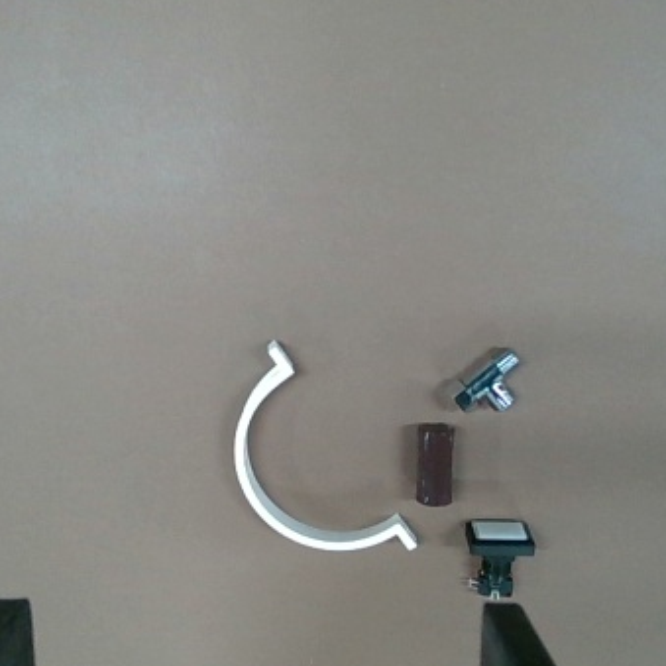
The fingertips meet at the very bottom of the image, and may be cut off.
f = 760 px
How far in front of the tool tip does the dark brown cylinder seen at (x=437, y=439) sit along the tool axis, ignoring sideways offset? Looks like 42.5 centimeters.
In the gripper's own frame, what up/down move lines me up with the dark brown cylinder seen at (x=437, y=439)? Move 3.8 centimeters down.
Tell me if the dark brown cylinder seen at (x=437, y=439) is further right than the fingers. yep
